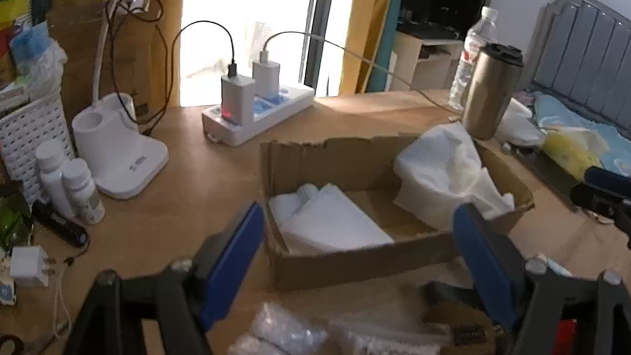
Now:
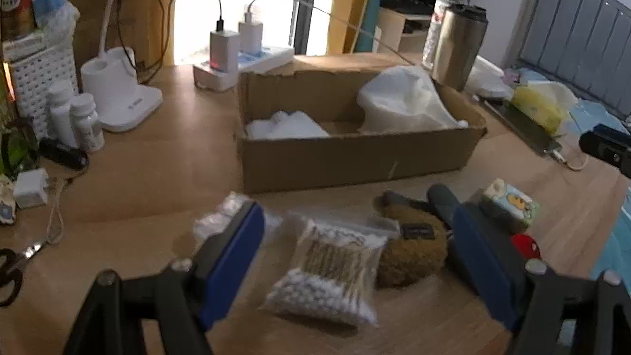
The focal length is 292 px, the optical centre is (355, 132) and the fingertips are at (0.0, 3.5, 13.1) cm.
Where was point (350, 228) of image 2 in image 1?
[401, 340]
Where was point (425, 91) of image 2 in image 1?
[469, 160]
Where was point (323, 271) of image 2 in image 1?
out of view
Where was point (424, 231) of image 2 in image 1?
[475, 334]
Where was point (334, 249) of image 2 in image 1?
out of view
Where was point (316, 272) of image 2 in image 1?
out of view
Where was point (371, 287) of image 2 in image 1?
out of view
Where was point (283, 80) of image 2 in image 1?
[311, 150]
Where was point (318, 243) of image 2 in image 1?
out of view
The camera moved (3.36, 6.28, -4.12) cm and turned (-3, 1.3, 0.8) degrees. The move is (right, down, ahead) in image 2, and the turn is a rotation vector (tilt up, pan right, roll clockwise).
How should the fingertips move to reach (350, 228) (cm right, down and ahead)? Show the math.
In image 1: (401, 340)
Lens distortion: too large to triangulate
Depth ≈ 21.2 cm
Right of the camera ≈ -0.4 cm
Down from the camera ≈ 7.3 cm
Offset = (right, down, depth) - fingertips = (-0.4, 7.3, 21.2) - (0.0, 3.5, 13.1) = (-0.4, 3.8, 8.1) cm
Is that point where the fingertips would close? no
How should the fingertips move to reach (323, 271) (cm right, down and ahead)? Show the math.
In image 1: out of view, so can't triangulate
Depth ≈ 17.0 cm
Right of the camera ≈ -2.0 cm
Down from the camera ≈ 8.9 cm
Offset = (right, down, depth) - fingertips = (-2.0, 8.9, 17.0) - (0.0, 3.5, 13.1) = (-2.0, 5.4, 3.9) cm
Is that point where the fingertips would close? no
